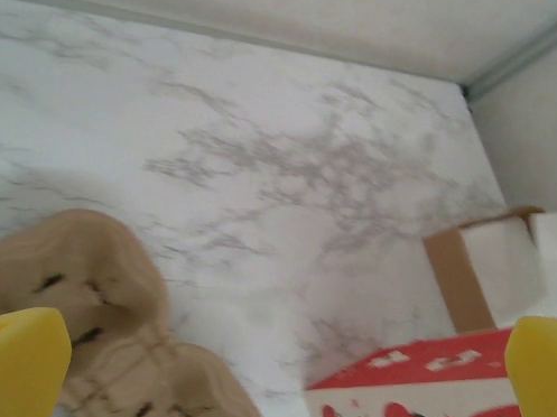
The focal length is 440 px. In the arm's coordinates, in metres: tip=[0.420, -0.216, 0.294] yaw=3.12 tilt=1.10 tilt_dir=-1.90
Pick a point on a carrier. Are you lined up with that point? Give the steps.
Carrier: pixel (96, 348)
Spot straight below the gripper: (104, 392)
Gap right in the image ≈ -0.007 m
Gap up in the image ≈ 0.026 m
Image right, in the arm's axes = (cos(yaw), sin(yaw)) = (cos(3.12), sin(3.12)) = (-1.000, 0.022)
Image up, in the arm's axes = (-sin(yaw), cos(yaw)) = (-0.022, -1.000)
Move = gap right × image right + gap up × image up = -0.007 × (-1.000, 0.022) + 0.026 × (-0.022, -1.000) = (0.006, -0.026) m
New position = tip + move = (0.420, -0.216) + (0.006, -0.026) = (0.426, -0.242) m
Length of the move = √(0.006² + (-0.026)²) = 0.027 m
Lined up (within 0.02 m)? 0.027 ≥ 0.02, so no
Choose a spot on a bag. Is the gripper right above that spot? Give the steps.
Bag: pixel (465, 408)
Spot straight below the gripper: (104, 392)
Gap right in the image ≈ 0.192 m
Gap up in the image ≈ -0.004 m
Image right, in the arm's axes = (cos(yaw), sin(yaw)) = (cos(3.12), sin(3.12)) = (-1.000, 0.022)
Image up, in the arm's axes = (-sin(yaw), cos(yaw)) = (-0.022, -1.000)
Move = gap right × image right + gap up × image up = 0.192 × (-1.000, 0.022) + (-0.004) × (-0.022, -1.000) = (-0.192, 0.008) m
New position = tip + move = (0.420, -0.216) + (-0.192, 0.008) = (0.228, -0.208) m
Length of the move = √((-0.192)² + 0.008²) = 0.192 m
Lined up (within 0.02 m)? 0.192 ≥ 0.02, so no
